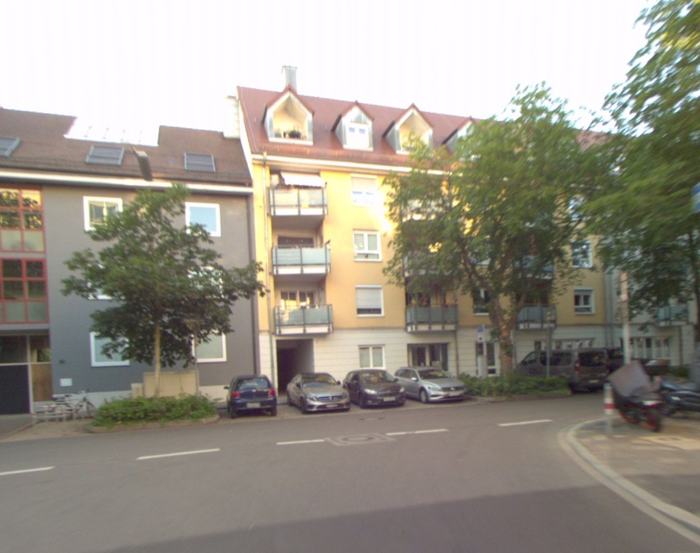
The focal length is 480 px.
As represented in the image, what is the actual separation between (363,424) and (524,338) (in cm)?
1699

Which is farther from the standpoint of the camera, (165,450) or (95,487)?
(165,450)

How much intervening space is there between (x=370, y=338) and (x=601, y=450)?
17.1 meters

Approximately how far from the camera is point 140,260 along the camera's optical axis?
16.4 meters

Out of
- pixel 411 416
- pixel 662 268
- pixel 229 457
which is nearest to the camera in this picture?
pixel 229 457

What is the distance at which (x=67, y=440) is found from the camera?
14138mm

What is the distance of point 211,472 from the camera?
25.5 feet

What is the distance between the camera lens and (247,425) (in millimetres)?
15440

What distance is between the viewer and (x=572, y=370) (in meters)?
20.3

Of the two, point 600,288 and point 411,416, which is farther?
point 600,288

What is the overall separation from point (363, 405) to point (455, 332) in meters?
8.81

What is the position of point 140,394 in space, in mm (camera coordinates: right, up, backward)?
(-7917, -4482, -18116)

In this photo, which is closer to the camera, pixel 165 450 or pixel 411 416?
pixel 165 450

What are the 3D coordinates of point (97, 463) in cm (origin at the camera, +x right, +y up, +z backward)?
(-502, -371, -926)

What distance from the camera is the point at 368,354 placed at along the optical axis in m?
25.2

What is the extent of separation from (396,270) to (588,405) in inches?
477

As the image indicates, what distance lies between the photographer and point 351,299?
23.9 meters

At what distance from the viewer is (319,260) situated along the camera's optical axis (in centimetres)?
2371

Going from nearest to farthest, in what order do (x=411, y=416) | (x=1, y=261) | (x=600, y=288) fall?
(x=411, y=416), (x=1, y=261), (x=600, y=288)

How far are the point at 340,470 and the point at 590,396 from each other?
17405 millimetres

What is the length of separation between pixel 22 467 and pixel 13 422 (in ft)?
36.0

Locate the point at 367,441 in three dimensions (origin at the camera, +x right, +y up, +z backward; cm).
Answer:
(39, -349, -983)

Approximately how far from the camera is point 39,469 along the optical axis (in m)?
9.00
